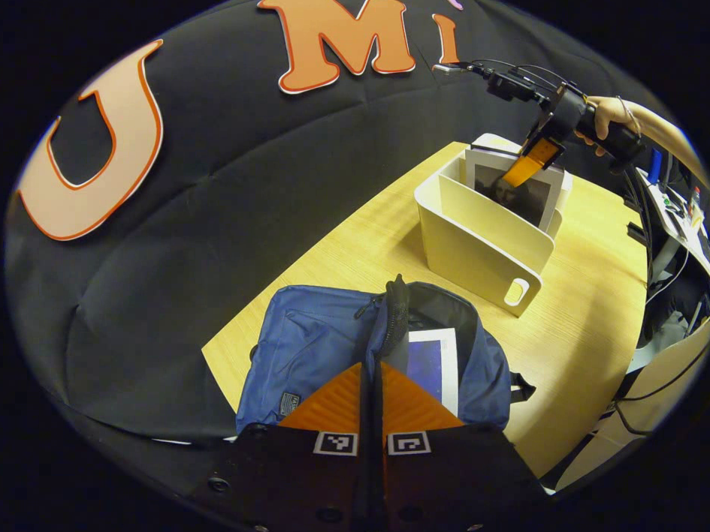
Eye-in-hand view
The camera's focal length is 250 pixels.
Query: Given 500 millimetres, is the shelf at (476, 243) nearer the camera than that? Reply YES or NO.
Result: YES
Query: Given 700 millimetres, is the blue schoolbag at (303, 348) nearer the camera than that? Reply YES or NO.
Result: YES
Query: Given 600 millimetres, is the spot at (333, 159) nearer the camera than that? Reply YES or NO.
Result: YES
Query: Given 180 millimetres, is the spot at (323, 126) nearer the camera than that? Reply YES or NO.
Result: NO
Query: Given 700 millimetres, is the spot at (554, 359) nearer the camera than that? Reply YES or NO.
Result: YES
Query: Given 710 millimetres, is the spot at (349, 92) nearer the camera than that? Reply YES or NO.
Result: YES
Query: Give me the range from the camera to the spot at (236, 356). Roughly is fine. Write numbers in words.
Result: four hundred fifty-four millimetres
